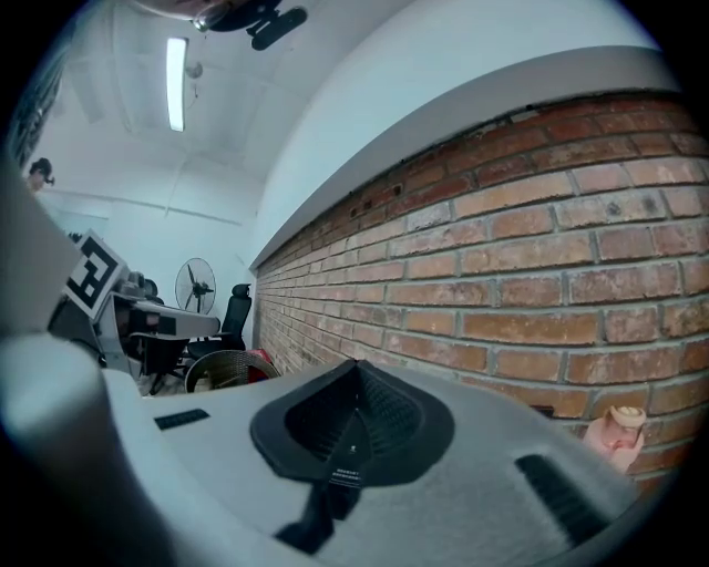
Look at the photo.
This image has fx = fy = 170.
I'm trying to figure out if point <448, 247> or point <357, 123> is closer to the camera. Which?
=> Point <448, 247>
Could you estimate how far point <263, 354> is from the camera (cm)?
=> Approximately 125.0 cm
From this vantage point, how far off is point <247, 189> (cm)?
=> Approximately 236.9 cm
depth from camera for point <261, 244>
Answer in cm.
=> Approximately 133.3 cm
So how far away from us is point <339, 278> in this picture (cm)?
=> Approximately 59.4 cm
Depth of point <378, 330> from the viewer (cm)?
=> Approximately 42.2 cm
